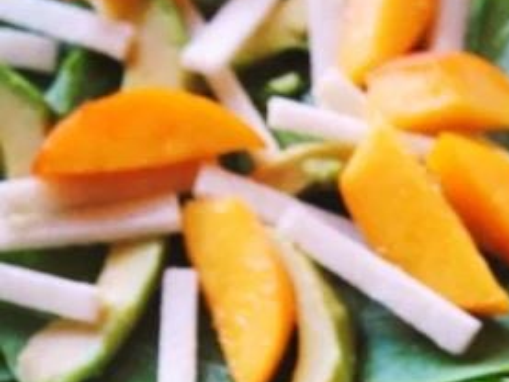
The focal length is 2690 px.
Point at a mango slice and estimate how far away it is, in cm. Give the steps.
Location: (140, 134)
Endpoints: (41, 147), (243, 122)
Size in the image = sqrt((243 - 41)^2 + (147 - 122)^2) = 204 px
Real size ≈ 5.1 cm
Distance from the camera = focal length * real size / size in the image = 2690 * 5.1 / 204 = 67.2 cm
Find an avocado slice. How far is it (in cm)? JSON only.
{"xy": [316, 359], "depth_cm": 66.4}
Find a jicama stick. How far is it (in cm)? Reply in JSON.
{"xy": [177, 377], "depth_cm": 65.9}
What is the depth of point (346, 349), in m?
0.668
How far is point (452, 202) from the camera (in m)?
0.685
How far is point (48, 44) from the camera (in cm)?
70.6
